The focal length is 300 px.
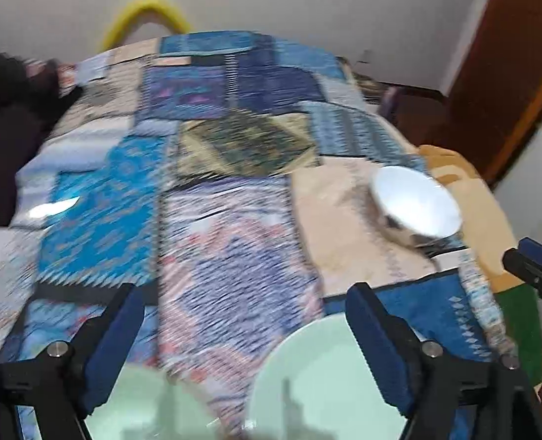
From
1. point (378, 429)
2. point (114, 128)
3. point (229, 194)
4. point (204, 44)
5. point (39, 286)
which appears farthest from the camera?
point (204, 44)

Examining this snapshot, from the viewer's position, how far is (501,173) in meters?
1.13

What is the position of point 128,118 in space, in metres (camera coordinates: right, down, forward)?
(-0.261, -0.186, 0.494)

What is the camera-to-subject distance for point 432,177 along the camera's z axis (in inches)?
17.85

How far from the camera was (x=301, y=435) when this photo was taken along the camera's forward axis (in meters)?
0.21

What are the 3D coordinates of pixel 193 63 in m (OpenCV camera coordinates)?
(-0.181, -0.377, 0.645)

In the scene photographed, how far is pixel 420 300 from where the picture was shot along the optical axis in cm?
31.9

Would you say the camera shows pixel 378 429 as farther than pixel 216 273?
No

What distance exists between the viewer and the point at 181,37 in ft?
2.21

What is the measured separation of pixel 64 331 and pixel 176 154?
29.4 cm

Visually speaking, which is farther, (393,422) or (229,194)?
(229,194)

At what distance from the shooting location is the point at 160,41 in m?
0.67

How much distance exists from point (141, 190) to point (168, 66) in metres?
0.41

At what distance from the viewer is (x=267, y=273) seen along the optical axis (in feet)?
1.06

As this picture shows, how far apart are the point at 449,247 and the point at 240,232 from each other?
0.30 metres

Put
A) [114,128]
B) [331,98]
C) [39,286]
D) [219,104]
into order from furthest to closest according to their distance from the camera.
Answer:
[331,98] → [219,104] → [114,128] → [39,286]

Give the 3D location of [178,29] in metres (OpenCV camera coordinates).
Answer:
(-0.425, -0.905, 1.191)

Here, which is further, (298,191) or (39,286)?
(298,191)

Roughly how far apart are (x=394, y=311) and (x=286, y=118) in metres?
0.40

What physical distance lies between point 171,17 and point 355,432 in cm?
154.5

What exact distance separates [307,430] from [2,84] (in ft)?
2.58

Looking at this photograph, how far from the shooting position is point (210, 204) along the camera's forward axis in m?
0.38

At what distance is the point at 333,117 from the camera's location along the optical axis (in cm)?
57.1
